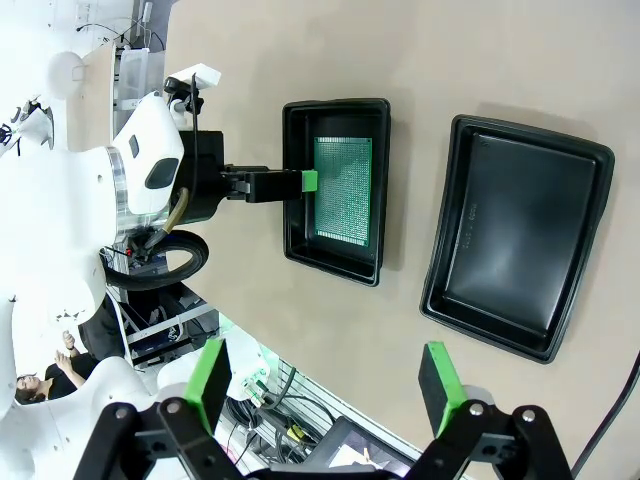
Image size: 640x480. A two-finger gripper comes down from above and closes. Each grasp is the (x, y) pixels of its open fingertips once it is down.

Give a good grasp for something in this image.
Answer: [[563, 252], [597, 264]]

